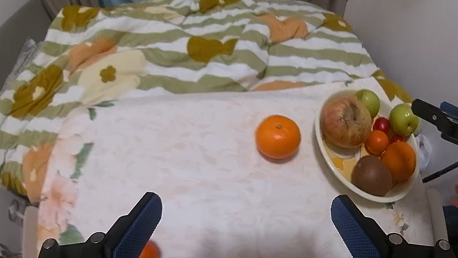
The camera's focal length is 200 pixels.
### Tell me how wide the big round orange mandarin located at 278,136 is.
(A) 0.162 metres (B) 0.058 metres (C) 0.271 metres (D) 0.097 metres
B

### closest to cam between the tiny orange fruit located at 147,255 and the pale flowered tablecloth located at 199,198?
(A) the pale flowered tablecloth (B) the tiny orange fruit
B

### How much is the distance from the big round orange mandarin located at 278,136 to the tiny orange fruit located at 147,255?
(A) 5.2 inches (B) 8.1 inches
B

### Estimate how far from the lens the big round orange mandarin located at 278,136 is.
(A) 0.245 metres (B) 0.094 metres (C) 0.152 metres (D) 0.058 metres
A

